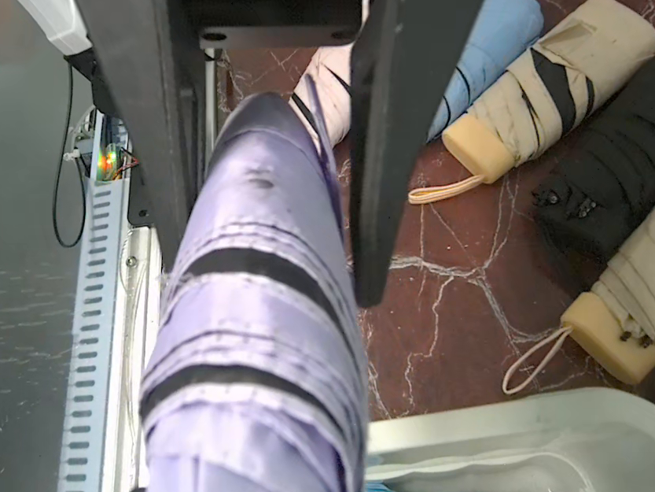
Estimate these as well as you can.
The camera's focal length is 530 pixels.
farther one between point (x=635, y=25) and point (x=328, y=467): point (x=635, y=25)
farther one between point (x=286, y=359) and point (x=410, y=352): point (x=410, y=352)
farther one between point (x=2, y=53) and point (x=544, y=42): point (x=2, y=53)
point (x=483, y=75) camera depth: 44 cm
